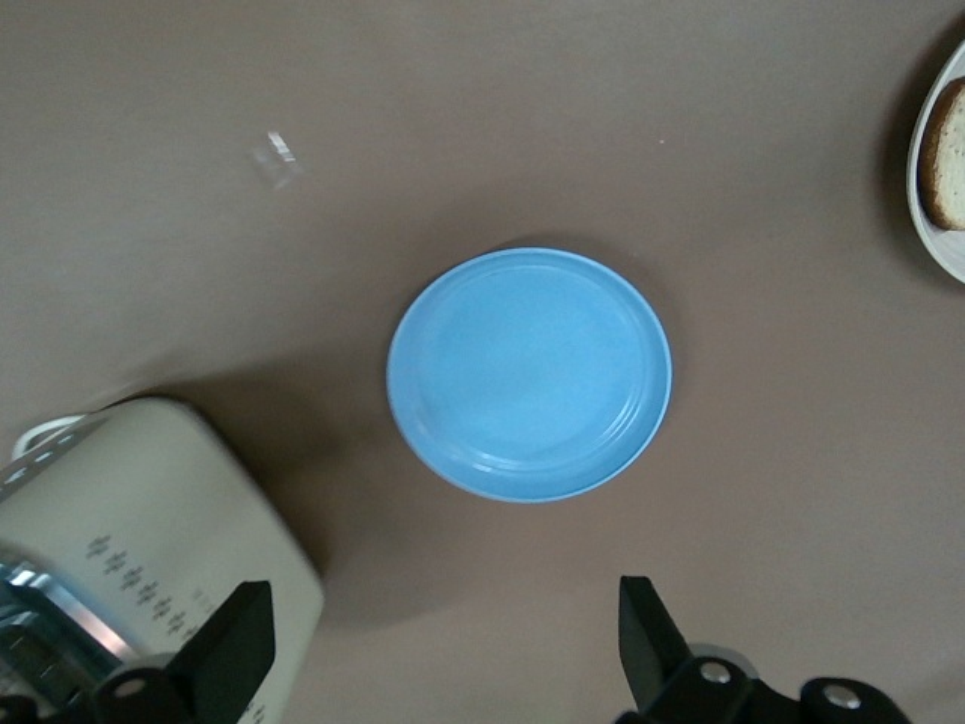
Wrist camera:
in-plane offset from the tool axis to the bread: Right: 27.9 centimetres, up: 17.8 centimetres
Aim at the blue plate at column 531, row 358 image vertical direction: Up
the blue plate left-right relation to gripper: Right
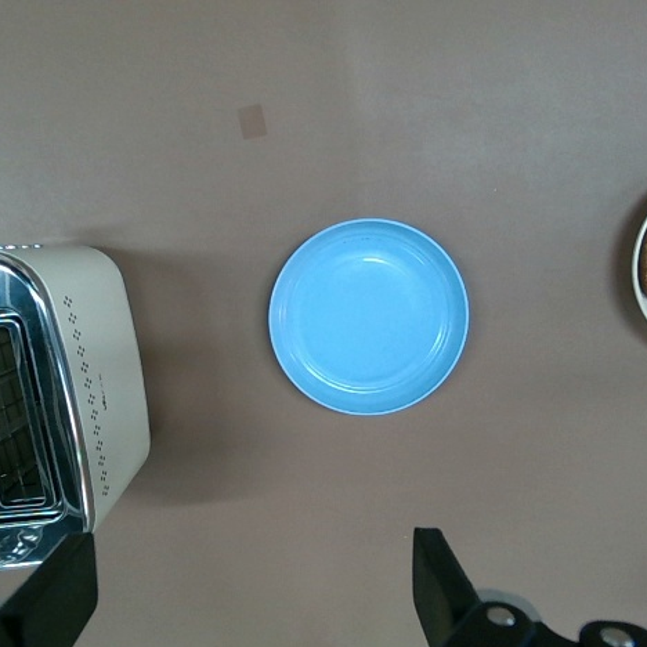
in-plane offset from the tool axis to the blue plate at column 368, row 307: Right: 8.7 centimetres, up: 5.9 centimetres
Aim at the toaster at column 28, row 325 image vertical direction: Up
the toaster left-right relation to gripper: Left
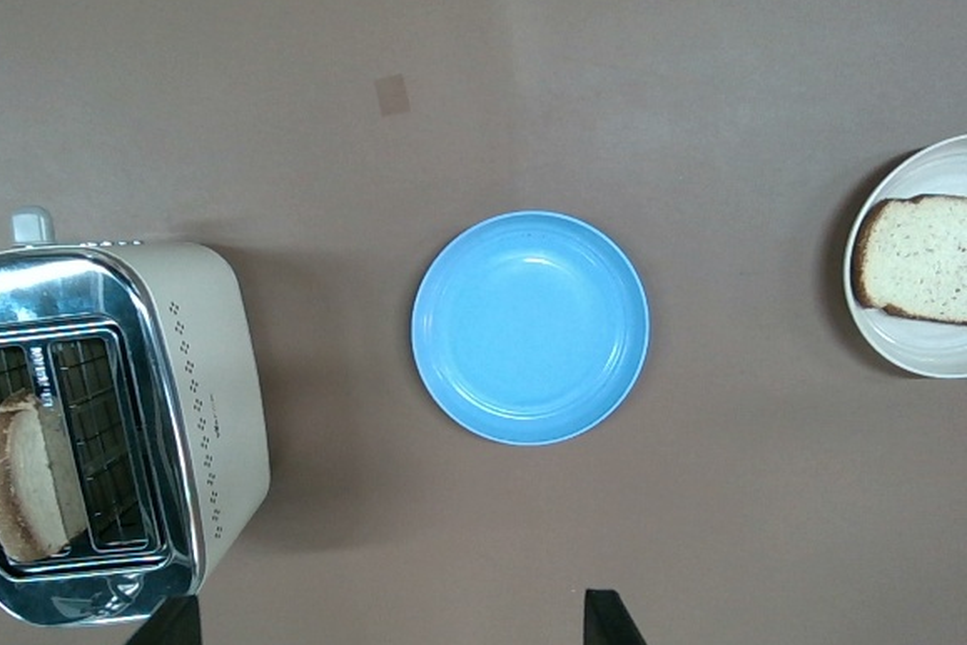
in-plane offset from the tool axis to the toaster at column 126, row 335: Left: 17.9 centimetres, up: 5.7 centimetres
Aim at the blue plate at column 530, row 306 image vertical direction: Up
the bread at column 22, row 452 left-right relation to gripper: Left
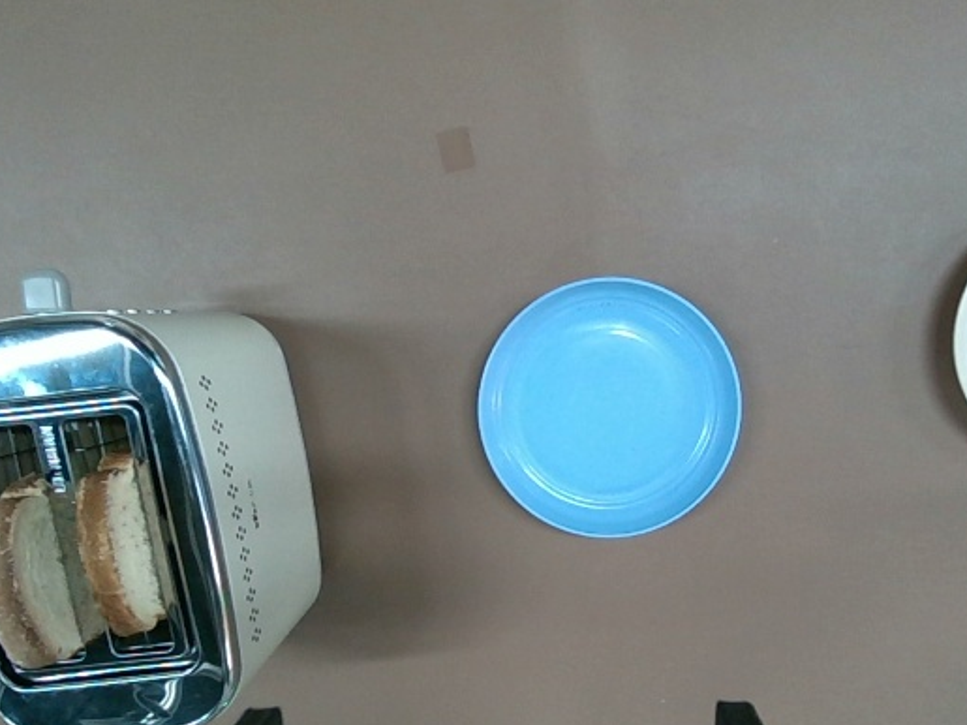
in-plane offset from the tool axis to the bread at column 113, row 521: Left: 21.8 centimetres, up: 0.3 centimetres
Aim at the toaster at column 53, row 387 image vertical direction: Up
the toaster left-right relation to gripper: Left
